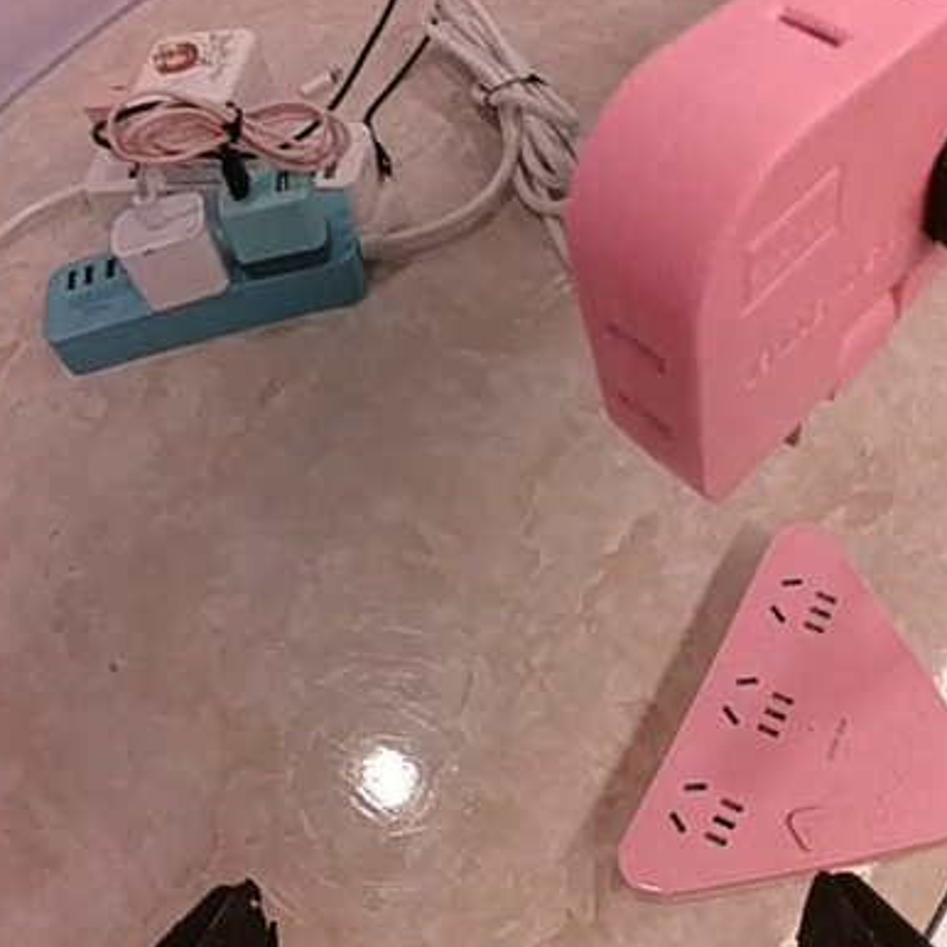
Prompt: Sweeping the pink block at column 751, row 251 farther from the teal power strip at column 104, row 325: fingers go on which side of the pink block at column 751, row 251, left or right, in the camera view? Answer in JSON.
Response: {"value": "left"}

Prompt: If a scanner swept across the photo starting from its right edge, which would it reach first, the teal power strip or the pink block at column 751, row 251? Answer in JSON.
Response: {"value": "the pink block"}

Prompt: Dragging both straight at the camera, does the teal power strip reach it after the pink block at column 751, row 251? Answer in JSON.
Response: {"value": "yes"}

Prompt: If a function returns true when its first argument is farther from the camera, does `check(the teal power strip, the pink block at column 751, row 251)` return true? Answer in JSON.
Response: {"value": "yes"}

